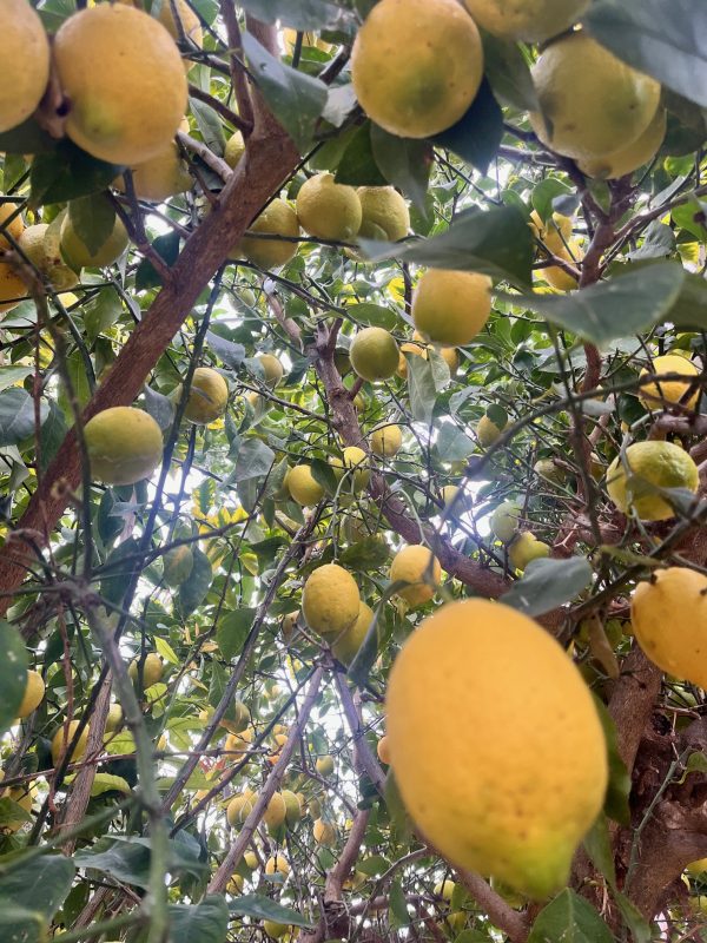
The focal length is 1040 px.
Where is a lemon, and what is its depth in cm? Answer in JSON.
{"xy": [501, 746], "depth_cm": 30.8}
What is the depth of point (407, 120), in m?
0.446
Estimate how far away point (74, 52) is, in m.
0.420
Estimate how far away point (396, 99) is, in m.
0.438
